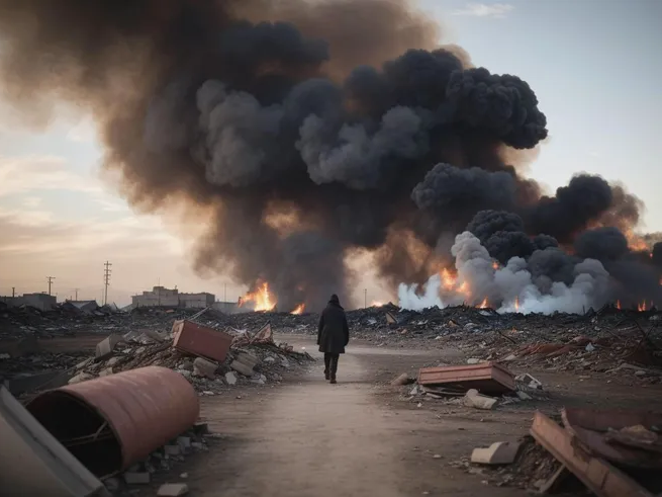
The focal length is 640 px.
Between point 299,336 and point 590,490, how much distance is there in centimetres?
3294

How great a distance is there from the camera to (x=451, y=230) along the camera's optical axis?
53.2 meters

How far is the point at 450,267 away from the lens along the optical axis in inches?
2055

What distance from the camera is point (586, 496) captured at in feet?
16.1

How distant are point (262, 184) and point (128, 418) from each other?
5321 cm

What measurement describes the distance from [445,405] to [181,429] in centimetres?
475

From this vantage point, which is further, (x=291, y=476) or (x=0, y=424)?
(x=291, y=476)

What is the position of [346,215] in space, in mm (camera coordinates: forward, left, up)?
(57181, -1353, 2971)

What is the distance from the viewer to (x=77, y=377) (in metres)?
12.3

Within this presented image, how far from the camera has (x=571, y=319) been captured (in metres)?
32.5

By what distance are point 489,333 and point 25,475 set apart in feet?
88.1

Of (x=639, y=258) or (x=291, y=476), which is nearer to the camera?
(x=291, y=476)

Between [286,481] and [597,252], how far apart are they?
174 feet

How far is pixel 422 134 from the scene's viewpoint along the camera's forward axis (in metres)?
55.7

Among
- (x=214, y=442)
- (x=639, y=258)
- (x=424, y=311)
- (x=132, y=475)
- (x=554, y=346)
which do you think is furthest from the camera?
(x=639, y=258)

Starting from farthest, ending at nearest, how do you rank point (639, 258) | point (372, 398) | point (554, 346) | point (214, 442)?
1. point (639, 258)
2. point (554, 346)
3. point (372, 398)
4. point (214, 442)

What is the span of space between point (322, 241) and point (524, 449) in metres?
52.2

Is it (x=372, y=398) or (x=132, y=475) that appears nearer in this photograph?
(x=132, y=475)

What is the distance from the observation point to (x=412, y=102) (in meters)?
57.3

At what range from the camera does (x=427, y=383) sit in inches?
436

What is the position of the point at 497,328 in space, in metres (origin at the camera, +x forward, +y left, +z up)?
(31.95, -8.31, -3.98)

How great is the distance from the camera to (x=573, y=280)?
1843 inches

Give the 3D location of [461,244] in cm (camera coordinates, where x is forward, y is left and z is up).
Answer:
(4682, -951, 30)
